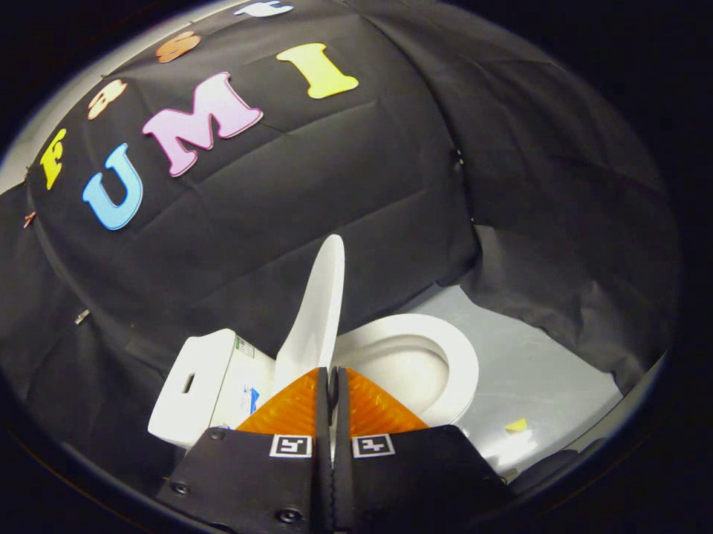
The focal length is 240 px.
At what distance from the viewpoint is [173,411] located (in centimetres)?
31.7

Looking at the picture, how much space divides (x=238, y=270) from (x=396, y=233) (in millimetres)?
589

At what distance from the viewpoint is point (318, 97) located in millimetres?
530

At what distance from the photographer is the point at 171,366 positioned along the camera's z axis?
0.934 metres

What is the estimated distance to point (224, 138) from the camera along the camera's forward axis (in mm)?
530

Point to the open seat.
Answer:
(446, 348)

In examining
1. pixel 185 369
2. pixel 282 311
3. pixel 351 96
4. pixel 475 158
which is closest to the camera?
pixel 185 369

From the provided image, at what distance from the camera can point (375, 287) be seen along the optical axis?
3.184ft

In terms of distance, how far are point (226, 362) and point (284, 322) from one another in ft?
1.650

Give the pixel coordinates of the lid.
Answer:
[320, 311]

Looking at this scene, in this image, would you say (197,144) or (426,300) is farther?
(426,300)

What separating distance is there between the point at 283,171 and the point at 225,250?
1.177 ft

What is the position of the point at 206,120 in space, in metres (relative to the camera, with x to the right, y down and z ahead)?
(-0.440, -0.523, 0.476)

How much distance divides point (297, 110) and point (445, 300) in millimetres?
1127

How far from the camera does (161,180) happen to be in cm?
52.9

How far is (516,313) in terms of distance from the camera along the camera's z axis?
2.976ft

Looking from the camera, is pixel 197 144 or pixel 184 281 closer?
pixel 197 144

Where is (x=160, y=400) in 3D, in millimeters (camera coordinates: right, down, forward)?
(-483, 389, 341)

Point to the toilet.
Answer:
(417, 363)

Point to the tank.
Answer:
(201, 386)

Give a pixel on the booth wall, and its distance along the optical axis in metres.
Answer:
[298,193], 0.690 metres

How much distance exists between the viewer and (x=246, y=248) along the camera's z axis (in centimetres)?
74.3
